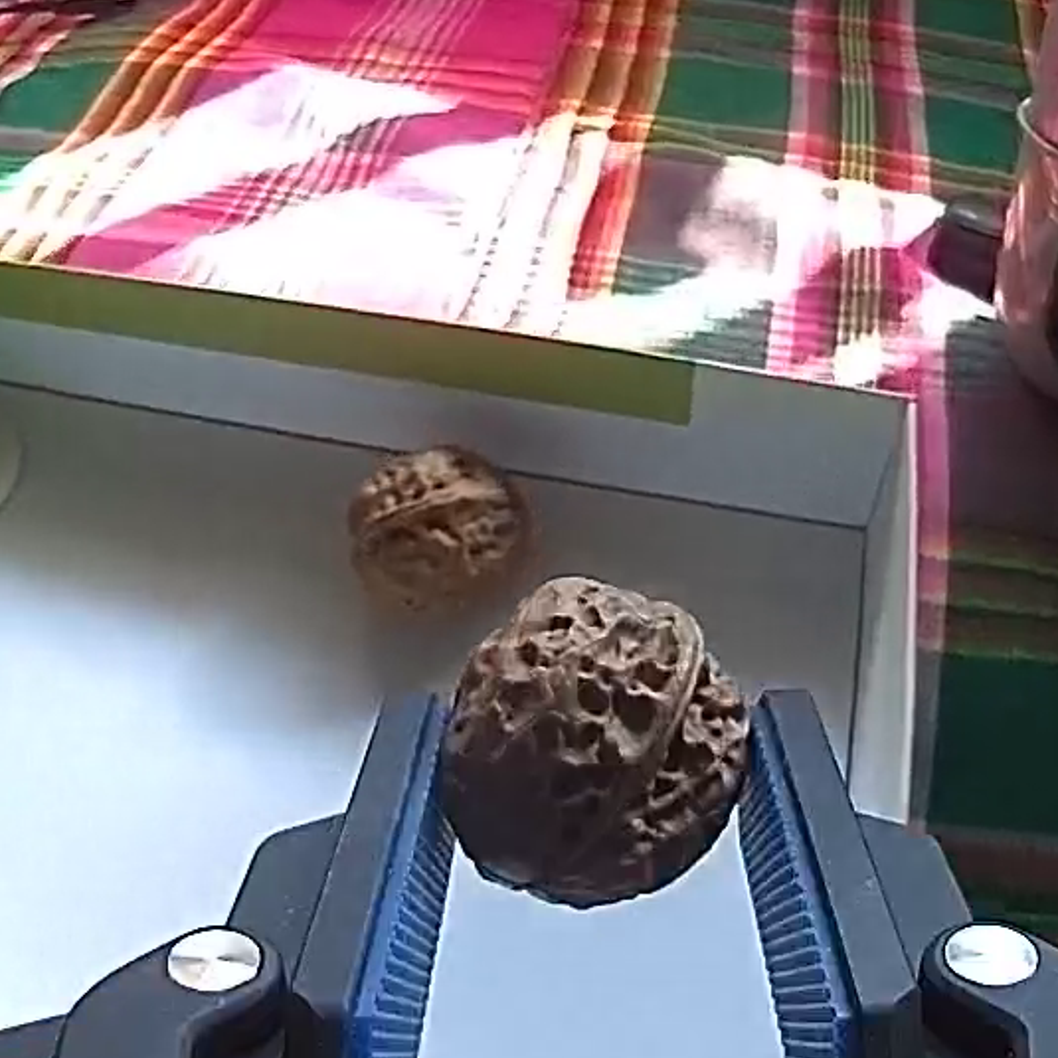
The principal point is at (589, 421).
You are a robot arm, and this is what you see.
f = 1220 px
Query: Camera-frame coordinates of the walnut (x right, y down, z forward), in inches?
Result: (-0.9, 0.6, 7.6)
